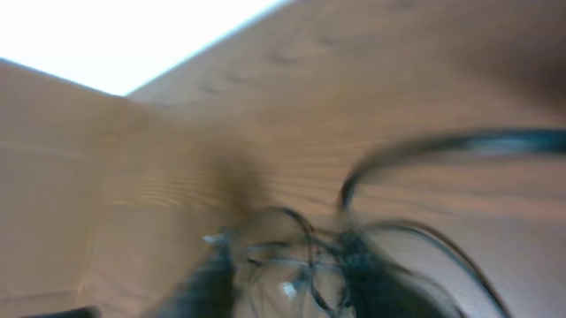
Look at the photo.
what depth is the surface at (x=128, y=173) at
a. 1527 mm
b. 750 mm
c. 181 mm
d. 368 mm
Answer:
b.
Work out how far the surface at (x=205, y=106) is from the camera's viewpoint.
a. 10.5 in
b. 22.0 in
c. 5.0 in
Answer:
b.
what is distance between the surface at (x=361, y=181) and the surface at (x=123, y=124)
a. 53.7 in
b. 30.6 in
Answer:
b.
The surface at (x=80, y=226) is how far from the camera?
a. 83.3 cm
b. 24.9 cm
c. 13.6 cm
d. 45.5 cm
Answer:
a.
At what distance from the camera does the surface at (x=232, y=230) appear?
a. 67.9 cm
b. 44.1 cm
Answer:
b.
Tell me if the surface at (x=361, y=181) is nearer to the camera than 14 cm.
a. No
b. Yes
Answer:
a.
